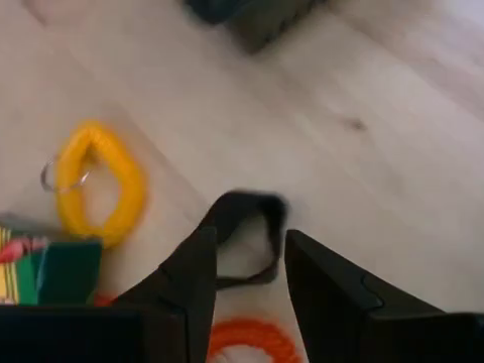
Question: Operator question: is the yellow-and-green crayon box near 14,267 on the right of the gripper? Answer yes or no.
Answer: No

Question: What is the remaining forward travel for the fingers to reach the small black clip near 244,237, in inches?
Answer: About 1.0 in, forward only.

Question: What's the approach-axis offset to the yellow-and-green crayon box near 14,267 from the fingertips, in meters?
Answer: That'd be 0.006 m.

